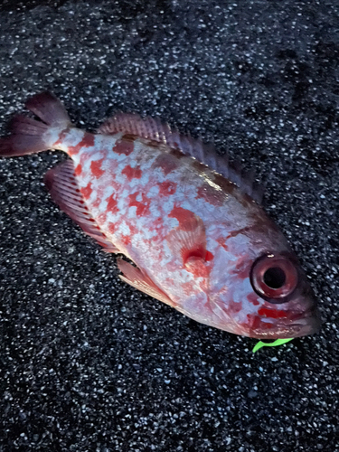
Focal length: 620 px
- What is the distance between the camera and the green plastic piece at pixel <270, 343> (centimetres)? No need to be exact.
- 39 cm or so.
